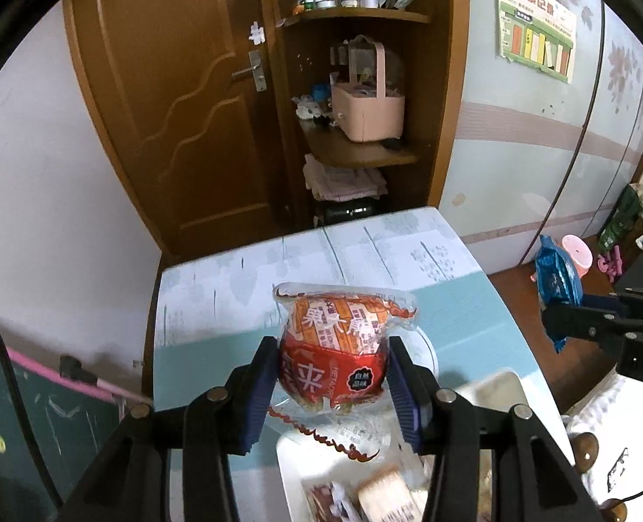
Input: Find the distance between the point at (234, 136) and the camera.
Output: approx. 109.8cm
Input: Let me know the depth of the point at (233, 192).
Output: approx. 132.0cm
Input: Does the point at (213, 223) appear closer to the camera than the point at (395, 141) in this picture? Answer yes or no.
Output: no
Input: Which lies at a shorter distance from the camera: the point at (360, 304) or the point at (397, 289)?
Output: the point at (360, 304)
